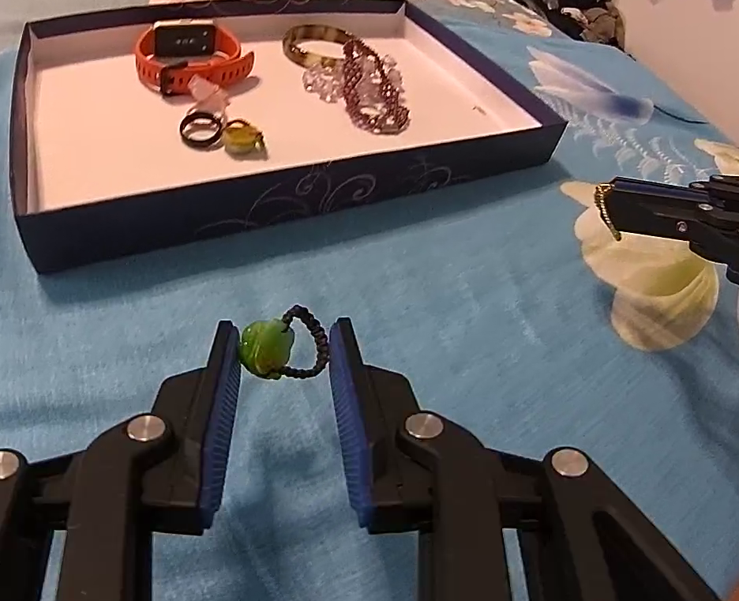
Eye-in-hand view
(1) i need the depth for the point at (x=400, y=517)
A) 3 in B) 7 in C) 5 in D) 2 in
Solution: A) 3 in
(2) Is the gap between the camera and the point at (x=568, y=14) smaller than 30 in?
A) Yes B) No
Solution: B) No
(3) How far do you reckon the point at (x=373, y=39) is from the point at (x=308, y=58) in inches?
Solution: 4 in.
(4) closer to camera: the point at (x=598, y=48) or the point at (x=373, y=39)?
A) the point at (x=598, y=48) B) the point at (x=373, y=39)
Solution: B) the point at (x=373, y=39)
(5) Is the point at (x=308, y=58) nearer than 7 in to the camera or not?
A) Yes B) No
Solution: B) No
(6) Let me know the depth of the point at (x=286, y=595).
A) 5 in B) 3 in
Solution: A) 5 in
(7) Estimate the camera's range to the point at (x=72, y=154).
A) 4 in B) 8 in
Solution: B) 8 in
